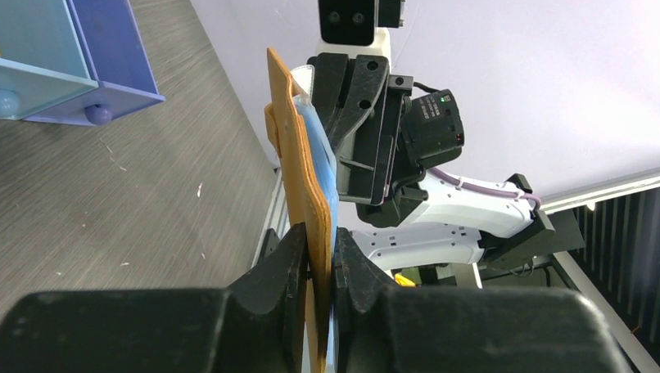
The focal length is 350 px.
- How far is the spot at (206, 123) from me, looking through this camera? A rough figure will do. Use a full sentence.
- In camera coordinates, the spot at (206, 123) has a depth of 0.54 m.
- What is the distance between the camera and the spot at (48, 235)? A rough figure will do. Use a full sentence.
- Seen from the camera, the spot at (48, 235) lies at a depth of 0.26 m.
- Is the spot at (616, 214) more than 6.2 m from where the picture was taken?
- No
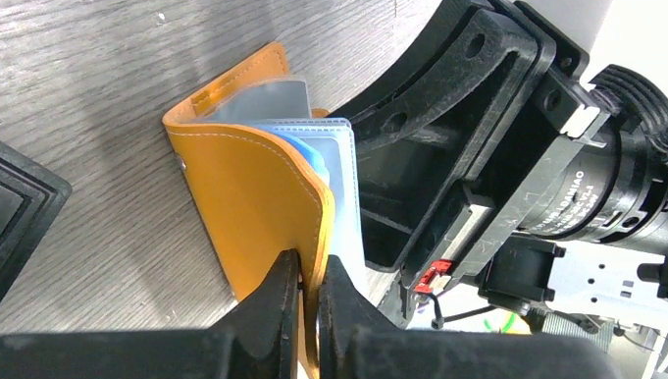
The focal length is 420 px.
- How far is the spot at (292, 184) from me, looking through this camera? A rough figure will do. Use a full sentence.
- In camera coordinates, the spot at (292, 184) has a depth of 0.12 m.
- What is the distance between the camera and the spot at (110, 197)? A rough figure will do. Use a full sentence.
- Seen from the camera, the spot at (110, 197) lies at a depth of 0.14 m.
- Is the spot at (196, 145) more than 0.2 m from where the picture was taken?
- No
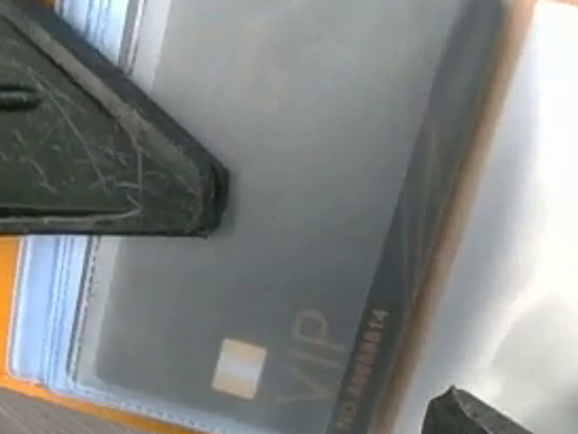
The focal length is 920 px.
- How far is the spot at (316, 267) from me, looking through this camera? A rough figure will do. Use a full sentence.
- In camera coordinates, the spot at (316, 267) has a depth of 0.16 m.
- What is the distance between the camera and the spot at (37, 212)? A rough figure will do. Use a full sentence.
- Seen from the camera, the spot at (37, 212) lies at a depth of 0.16 m.
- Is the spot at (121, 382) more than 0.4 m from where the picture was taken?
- No
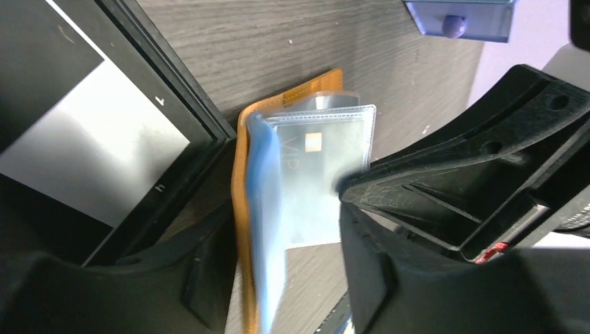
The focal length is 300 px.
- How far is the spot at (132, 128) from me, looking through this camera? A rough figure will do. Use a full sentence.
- In camera coordinates, the spot at (132, 128) has a depth of 0.09 m.
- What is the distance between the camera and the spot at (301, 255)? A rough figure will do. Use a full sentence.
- Seen from the camera, the spot at (301, 255) lies at a depth of 0.25 m.
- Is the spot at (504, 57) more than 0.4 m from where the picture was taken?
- Yes
